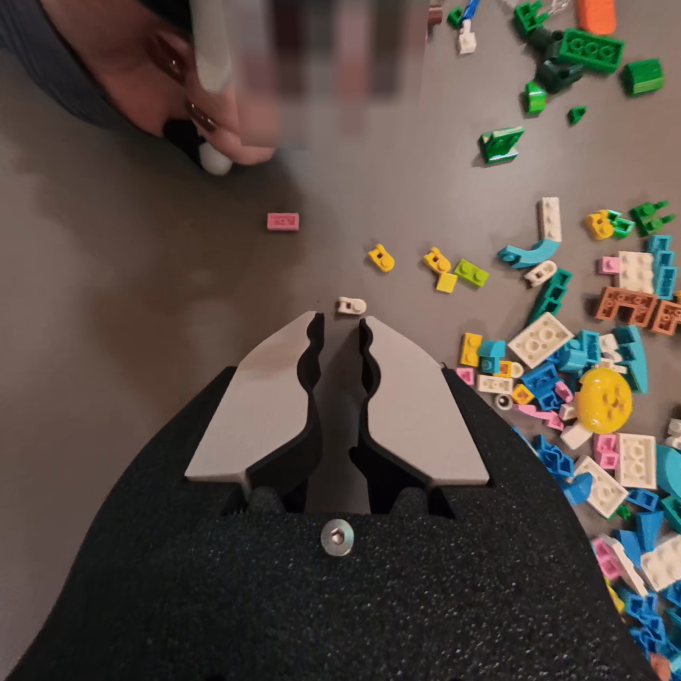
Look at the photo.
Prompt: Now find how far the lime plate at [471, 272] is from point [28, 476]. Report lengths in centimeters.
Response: 24.8 cm

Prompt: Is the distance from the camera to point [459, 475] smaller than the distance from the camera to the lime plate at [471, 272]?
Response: Yes

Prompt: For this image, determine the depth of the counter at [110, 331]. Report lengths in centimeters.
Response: 15.1 cm

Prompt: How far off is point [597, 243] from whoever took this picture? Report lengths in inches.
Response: 5.9 in

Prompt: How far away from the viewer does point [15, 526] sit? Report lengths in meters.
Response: 0.142 m

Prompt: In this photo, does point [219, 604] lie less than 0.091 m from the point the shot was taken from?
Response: Yes

